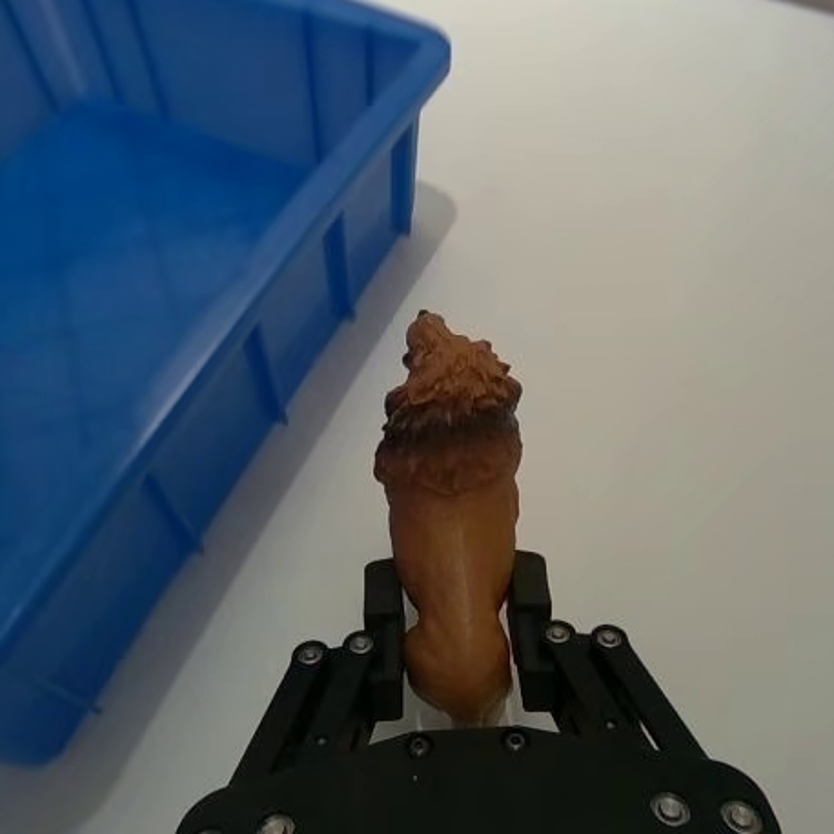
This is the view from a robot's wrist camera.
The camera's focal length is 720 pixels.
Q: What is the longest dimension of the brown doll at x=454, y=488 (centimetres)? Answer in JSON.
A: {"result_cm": 8.3}
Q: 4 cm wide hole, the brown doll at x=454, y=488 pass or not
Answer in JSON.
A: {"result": true}
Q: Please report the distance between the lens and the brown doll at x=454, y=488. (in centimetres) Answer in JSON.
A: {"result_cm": 15.6}
